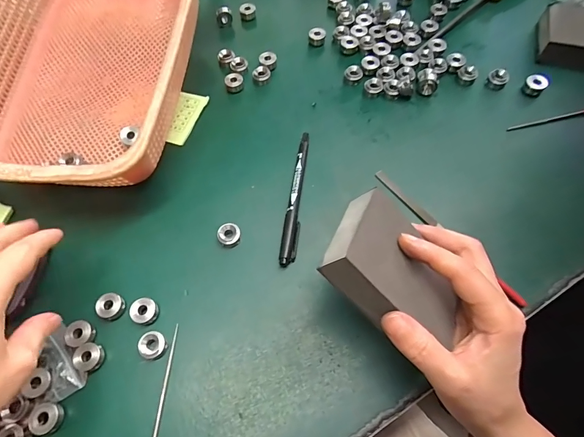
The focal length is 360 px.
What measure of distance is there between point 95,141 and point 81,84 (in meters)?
0.081

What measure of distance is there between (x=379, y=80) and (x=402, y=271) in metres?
0.237

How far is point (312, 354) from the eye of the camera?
0.869 feet

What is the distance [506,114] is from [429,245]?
0.246m

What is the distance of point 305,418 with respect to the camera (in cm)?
24.4

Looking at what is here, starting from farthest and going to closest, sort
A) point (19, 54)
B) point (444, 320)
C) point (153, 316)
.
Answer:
point (19, 54) → point (153, 316) → point (444, 320)

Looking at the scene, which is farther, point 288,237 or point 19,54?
point 19,54

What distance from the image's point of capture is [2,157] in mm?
346

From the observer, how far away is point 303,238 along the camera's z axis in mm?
312

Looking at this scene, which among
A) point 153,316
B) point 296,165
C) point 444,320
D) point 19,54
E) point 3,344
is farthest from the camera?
point 19,54

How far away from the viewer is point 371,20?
0.420 metres

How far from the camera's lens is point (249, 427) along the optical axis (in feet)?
0.790

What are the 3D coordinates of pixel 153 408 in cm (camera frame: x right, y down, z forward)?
(-9.9, 13.7, 24.7)

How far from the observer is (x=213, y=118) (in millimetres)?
373

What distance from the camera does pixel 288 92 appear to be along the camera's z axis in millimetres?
388

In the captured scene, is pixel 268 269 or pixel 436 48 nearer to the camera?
pixel 268 269

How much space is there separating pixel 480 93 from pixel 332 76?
155 millimetres

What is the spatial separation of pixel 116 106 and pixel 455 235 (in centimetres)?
34.1

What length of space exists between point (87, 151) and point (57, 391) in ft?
0.707

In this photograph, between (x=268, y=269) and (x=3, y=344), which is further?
(x=268, y=269)

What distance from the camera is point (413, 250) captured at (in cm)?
21.9

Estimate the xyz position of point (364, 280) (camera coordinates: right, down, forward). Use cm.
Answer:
(4.0, 3.4, 19.7)

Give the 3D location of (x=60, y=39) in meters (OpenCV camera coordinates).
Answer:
(-0.257, -0.199, 0.389)
